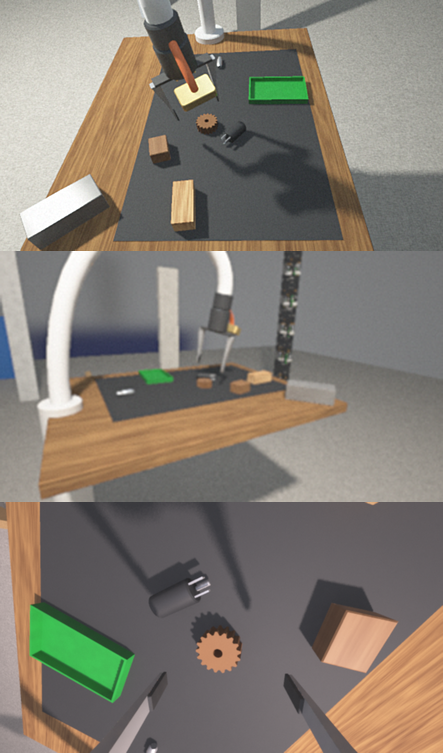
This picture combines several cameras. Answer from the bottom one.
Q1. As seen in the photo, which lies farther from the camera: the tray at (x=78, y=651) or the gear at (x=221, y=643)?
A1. the tray

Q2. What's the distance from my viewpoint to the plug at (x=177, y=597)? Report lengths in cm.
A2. 15.2 cm

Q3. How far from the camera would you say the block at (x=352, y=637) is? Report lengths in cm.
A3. 13.3 cm

